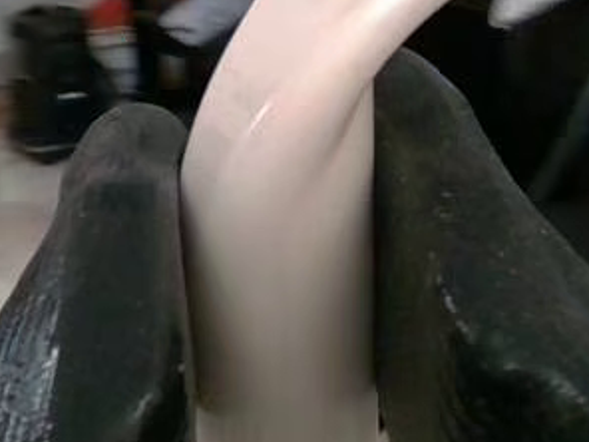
What's the spatial distance between pixel (480, 140) and pixel (424, 136)? (in m)
Answer: 0.006 metres
In this picture, how far from the camera is pixel (480, 140)? (in m)
Answer: 0.078 metres
Find the real distance, not the image one, between pixel (243, 168) and pixel (333, 140). (in m)
Answer: 0.008 metres
I'd like to know the distance between pixel (309, 60) and pixel (219, 130). (in m)
Answer: 0.011 metres
How far off is pixel (309, 60) from whoever took this picture? (in m)
Answer: 0.066 metres
